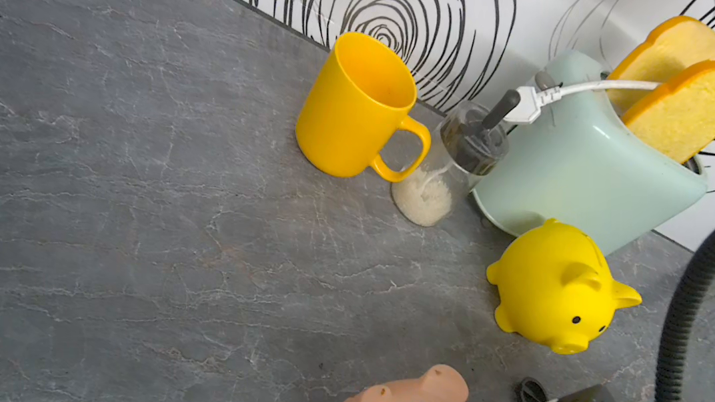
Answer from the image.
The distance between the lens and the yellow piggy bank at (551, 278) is 41 centimeters.
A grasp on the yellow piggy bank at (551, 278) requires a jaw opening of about 11 centimeters.
